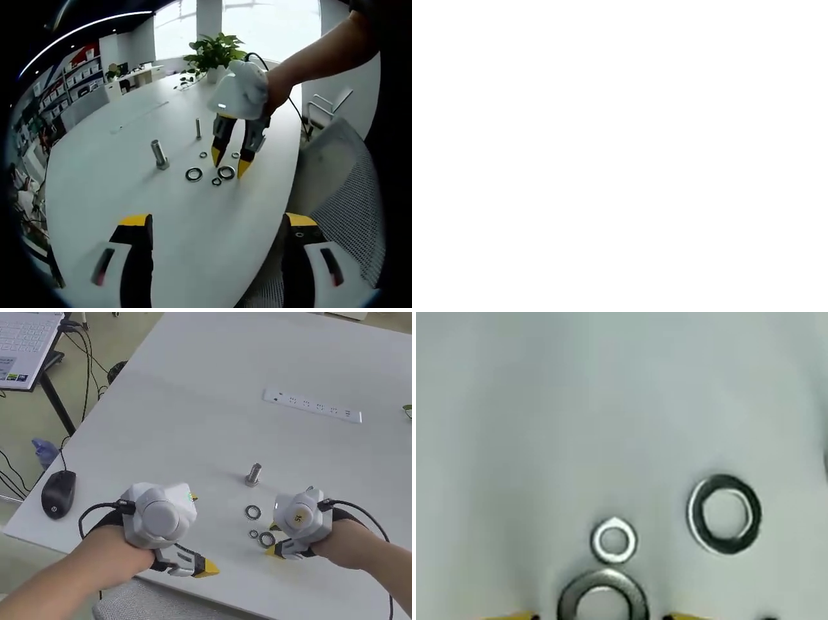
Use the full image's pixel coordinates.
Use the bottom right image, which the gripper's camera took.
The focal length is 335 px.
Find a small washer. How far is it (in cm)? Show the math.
Pixel: (614, 540)
Edges: (614, 517), (614, 564)
Size in pixels = 564 - 517 = 47 px
True size ~ 1.9 cm
Distance = focal length * true size / size in pixels = 335 * 1.9 / 47 = 13.5 cm
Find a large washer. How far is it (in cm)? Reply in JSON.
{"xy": [602, 613], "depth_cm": 12.0}
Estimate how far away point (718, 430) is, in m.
0.145
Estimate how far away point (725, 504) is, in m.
0.133
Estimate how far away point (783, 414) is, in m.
0.147
